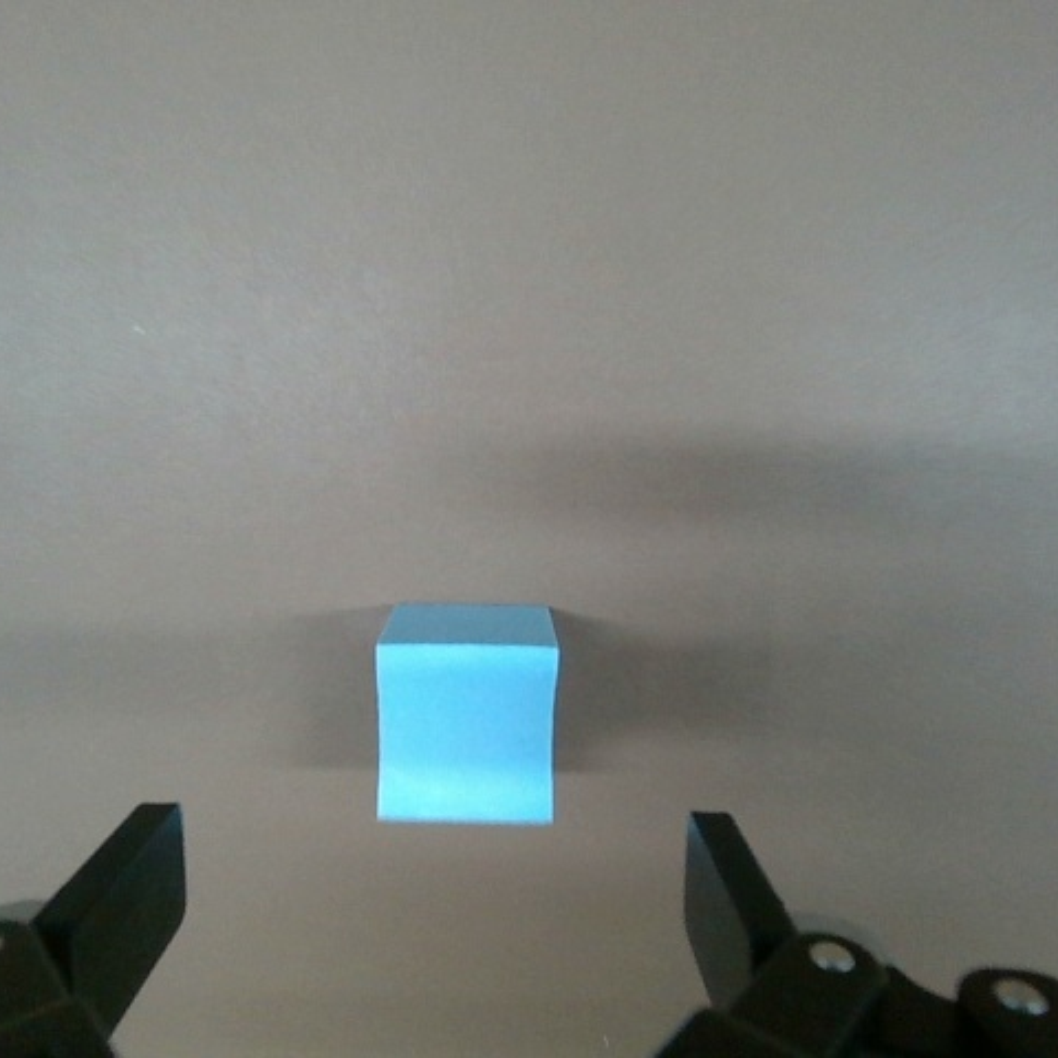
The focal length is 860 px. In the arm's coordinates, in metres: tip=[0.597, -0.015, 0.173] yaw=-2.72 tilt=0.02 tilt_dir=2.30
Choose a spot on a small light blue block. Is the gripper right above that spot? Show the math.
Small light blue block: pixel (468, 710)
Where the gripper would land: (455, 697)
Gap right in the picture ≈ 0.003 m
Gap up in the picture ≈ -0.005 m
Picture right, in the arm's axes = (cos(yaw), sin(yaw)) = (cos(-2.72), sin(-2.72)) = (-0.912, -0.409)
Picture up, in the arm's axes = (-sin(yaw), cos(yaw)) = (0.409, -0.912)
Move = gap right × picture right + gap up × picture up = 0.003 × (-0.912, -0.409) + (-0.005) × (0.409, -0.912) = (-0.005, 0.003) m
New position = tip + move = (0.597, -0.015) + (-0.005, 0.003) = (0.592, -0.012) m
Length of the move = √((-0.005)² + 0.003²) = 0.006 m
Lined up (within 0.02 m)? 0.006 < 0.02, so yes
